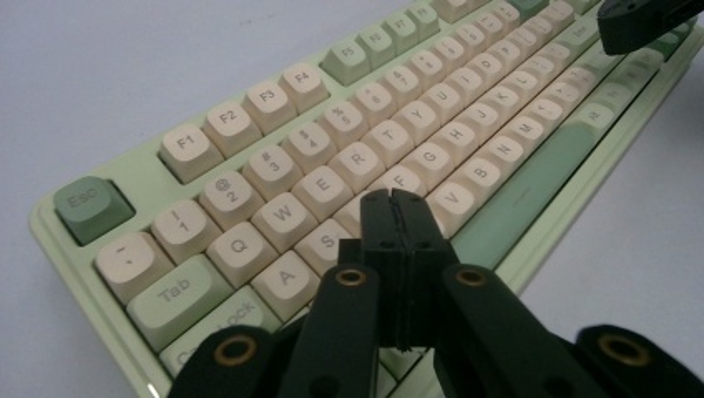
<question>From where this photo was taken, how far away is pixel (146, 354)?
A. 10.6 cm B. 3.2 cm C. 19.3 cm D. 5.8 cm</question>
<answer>A</answer>
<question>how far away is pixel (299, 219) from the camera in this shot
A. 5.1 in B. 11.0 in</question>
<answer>A</answer>
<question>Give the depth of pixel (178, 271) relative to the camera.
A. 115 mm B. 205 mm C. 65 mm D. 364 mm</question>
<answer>A</answer>
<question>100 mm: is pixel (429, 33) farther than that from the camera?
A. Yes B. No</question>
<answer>A</answer>
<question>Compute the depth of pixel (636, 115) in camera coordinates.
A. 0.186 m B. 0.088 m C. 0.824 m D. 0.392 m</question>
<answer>A</answer>
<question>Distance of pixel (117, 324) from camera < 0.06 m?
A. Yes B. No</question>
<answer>B</answer>
